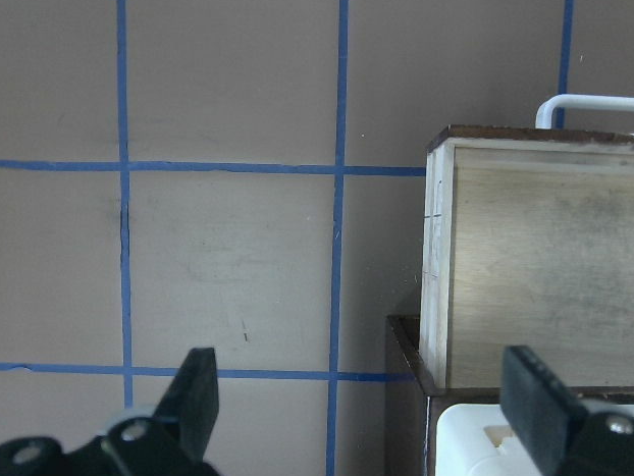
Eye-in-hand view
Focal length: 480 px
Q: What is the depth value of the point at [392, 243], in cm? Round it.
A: Around 53 cm.
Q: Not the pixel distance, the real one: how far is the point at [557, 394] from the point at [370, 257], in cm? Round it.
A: Around 43 cm.
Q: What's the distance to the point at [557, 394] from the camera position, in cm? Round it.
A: Around 11 cm.
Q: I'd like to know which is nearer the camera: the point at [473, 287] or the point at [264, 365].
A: The point at [473, 287].
